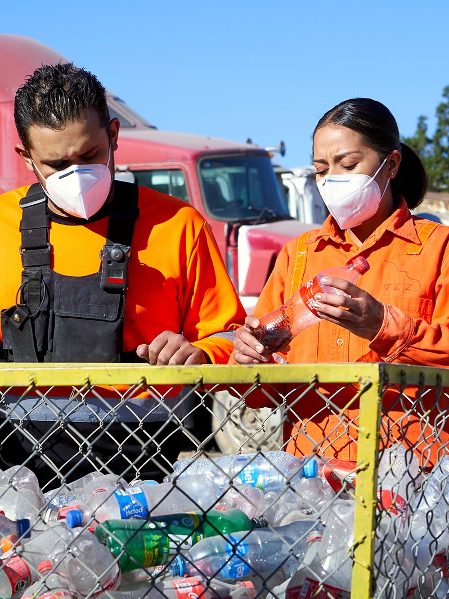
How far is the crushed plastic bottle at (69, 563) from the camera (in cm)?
187.6
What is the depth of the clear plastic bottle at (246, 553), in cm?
187.3
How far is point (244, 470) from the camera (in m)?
2.242
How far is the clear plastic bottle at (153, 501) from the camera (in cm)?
213.5
